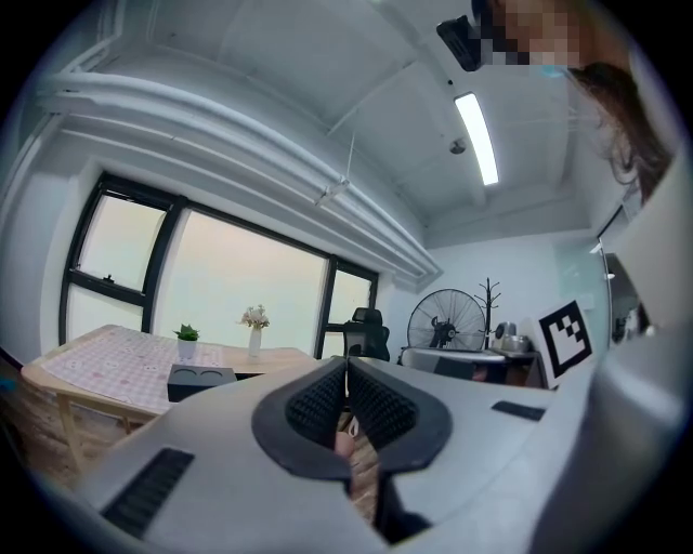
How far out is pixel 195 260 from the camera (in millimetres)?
1115

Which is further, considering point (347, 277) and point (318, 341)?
point (347, 277)

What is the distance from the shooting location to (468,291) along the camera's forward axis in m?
2.41

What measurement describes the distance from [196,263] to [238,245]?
1.380 feet

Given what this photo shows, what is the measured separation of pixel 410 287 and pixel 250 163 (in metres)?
2.97

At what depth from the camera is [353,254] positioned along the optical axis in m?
1.97

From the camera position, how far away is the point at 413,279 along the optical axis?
3.03 m

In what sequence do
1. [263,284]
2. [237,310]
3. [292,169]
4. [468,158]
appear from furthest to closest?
[468,158], [263,284], [237,310], [292,169]

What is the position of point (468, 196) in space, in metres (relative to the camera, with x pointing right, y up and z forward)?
(2.231, 1.484, 2.413)

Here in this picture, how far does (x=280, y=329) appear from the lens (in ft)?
5.28

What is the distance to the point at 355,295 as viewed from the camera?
2.35 meters

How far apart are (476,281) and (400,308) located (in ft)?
4.65

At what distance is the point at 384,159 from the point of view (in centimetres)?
212.7

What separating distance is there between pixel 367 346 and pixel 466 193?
304.6cm

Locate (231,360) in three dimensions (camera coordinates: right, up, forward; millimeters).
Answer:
(-645, -471, 742)

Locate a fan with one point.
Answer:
(446,322)

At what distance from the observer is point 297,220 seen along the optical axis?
1.45 meters

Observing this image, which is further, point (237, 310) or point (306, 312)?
point (306, 312)
